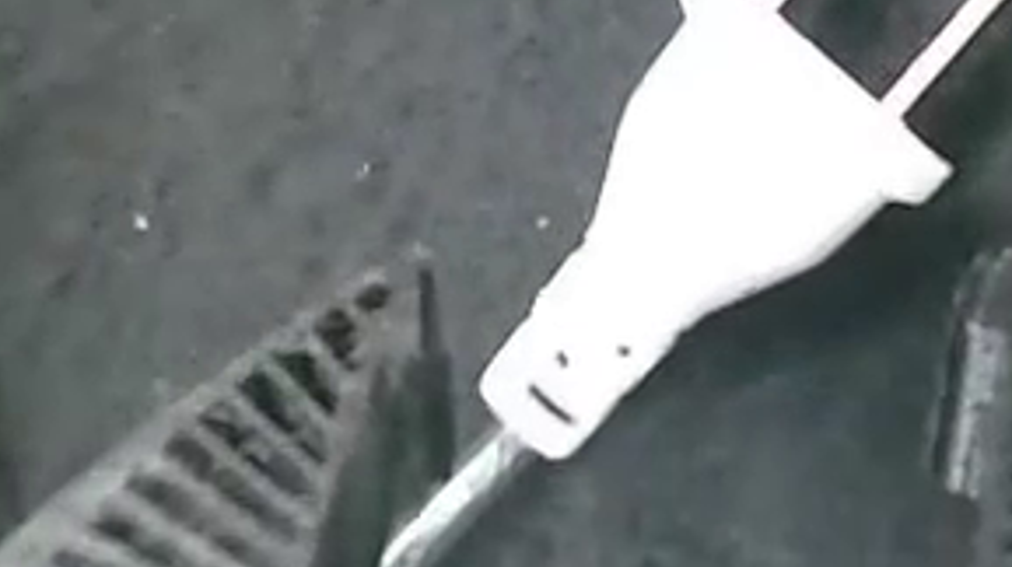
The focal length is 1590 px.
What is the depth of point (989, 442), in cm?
10.3
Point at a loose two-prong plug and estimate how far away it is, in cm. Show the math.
Position in the image: (744, 159)
Endpoints: (662, 54), (814, 268)
Span in pixels = √((814 - 662)² + (268 - 54)²) = 262 px
Real span ≈ 2.0 cm
Depth = focal length · real span / span in pixels = 1590 · 2.0 / 262 = 12.1 cm
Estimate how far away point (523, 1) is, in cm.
13.8
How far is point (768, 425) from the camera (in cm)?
13.1
